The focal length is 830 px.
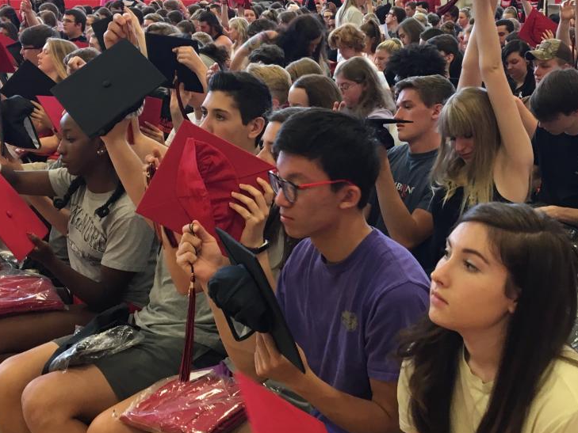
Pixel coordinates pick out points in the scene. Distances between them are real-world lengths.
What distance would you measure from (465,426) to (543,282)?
35cm

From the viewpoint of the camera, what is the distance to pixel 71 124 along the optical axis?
9.97 feet

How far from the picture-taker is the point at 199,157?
7.35 ft

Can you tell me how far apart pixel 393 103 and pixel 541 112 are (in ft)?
2.98

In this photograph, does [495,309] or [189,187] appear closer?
[495,309]

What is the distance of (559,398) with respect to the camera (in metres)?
1.47

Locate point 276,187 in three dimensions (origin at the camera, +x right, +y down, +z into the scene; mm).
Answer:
(-30, -74, 2140)

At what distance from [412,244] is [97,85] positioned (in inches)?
50.2

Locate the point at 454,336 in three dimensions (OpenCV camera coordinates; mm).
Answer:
(338, 246, 1672)

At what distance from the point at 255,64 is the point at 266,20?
367 centimetres

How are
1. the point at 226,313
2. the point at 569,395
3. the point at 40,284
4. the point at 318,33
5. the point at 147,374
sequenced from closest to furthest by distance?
the point at 569,395 < the point at 226,313 < the point at 147,374 < the point at 40,284 < the point at 318,33

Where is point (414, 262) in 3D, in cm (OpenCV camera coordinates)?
(31, 11, 206)

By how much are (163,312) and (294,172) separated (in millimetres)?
1011

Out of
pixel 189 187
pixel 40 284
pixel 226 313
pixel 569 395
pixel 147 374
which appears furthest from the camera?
pixel 40 284

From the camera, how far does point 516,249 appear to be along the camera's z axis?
1.53 meters

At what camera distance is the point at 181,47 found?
13.8ft

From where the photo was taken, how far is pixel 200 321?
111 inches

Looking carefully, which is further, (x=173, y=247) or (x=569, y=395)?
(x=173, y=247)

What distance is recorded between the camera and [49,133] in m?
5.45

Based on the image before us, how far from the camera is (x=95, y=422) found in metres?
2.63

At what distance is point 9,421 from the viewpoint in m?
2.94

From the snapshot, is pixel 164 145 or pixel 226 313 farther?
pixel 164 145

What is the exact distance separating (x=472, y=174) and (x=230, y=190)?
114 cm
